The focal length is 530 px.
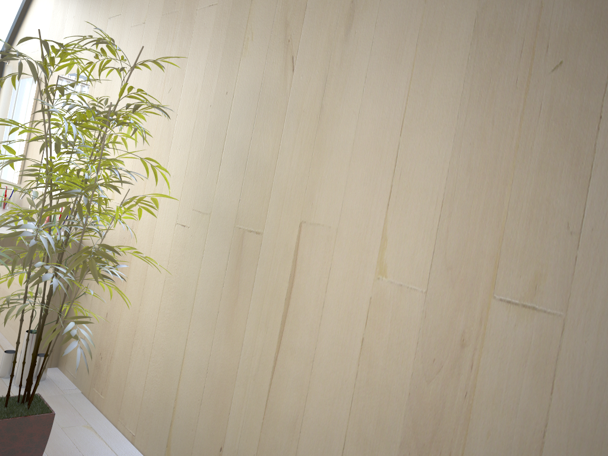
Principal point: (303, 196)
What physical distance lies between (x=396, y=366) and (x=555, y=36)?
968 mm

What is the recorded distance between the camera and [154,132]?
2.72m

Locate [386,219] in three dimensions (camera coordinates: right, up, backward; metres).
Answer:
(0.25, -0.07, -1.59)

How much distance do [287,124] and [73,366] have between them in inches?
80.0

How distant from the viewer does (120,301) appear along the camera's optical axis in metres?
2.71

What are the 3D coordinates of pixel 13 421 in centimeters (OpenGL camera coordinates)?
(-106, -82, -191)

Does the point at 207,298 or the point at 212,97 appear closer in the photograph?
the point at 207,298

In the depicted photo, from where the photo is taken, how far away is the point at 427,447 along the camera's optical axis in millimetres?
1390

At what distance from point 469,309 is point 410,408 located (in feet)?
1.07

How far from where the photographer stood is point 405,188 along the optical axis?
156cm

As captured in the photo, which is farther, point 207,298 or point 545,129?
point 207,298

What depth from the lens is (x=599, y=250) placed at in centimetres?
117

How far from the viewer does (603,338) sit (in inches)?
44.8

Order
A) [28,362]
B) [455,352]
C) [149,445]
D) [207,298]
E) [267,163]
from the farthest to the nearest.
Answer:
[28,362] > [149,445] > [207,298] > [267,163] > [455,352]

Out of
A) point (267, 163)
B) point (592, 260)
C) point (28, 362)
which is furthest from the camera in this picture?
point (28, 362)

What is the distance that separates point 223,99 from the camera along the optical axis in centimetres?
231

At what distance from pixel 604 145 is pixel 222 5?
1.80 meters

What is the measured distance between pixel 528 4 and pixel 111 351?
95.9 inches

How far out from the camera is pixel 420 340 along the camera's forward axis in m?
1.45

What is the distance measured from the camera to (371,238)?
1623mm

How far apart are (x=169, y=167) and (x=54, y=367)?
60.9 inches

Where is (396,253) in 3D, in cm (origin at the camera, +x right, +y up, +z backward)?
(27, -17, -155)
